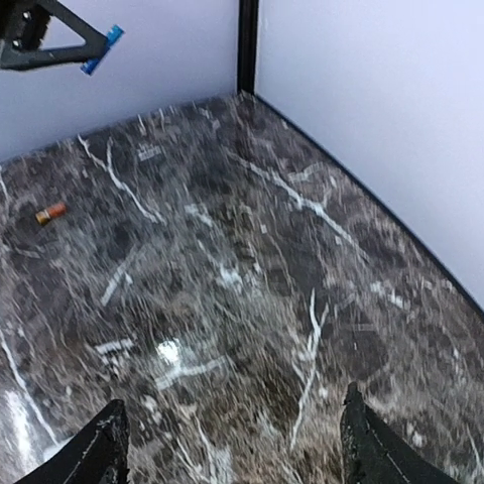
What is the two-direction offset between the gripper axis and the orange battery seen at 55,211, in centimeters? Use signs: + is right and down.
[-24.7, 6.0]
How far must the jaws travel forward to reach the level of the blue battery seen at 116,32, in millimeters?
196
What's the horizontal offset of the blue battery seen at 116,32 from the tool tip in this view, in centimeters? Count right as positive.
-8.7
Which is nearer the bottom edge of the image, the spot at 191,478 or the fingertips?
the spot at 191,478
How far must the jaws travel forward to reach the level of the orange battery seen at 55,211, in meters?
0.347
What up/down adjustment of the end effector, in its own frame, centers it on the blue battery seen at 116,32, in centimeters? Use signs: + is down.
-13.5
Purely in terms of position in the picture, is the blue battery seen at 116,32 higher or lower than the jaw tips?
higher
